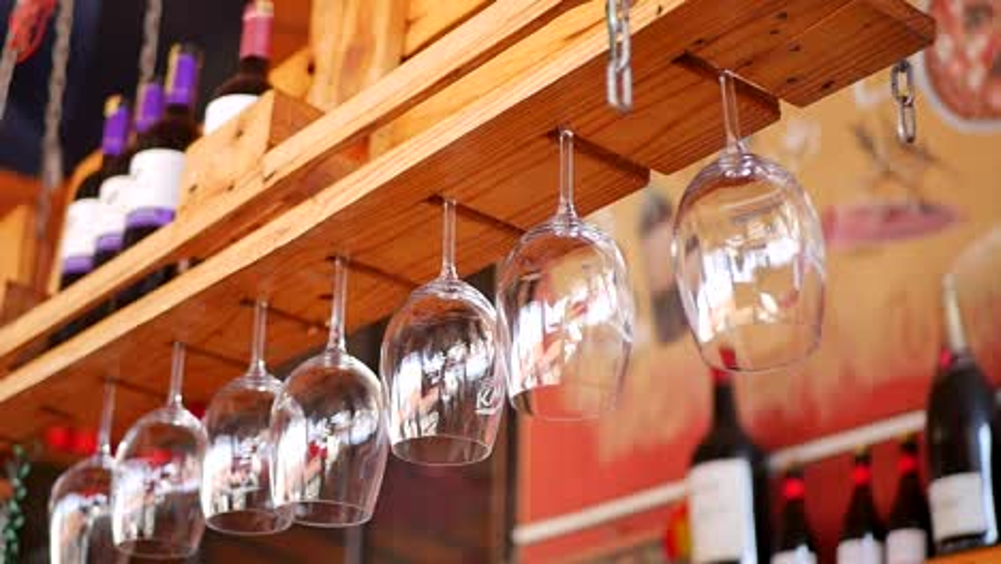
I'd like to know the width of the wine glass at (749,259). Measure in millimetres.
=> 100
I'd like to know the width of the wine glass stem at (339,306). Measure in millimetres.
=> 8
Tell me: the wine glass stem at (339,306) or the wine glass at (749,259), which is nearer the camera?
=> wine glass
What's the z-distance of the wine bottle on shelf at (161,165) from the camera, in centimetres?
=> 206
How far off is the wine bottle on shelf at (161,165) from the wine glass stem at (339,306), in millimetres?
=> 357
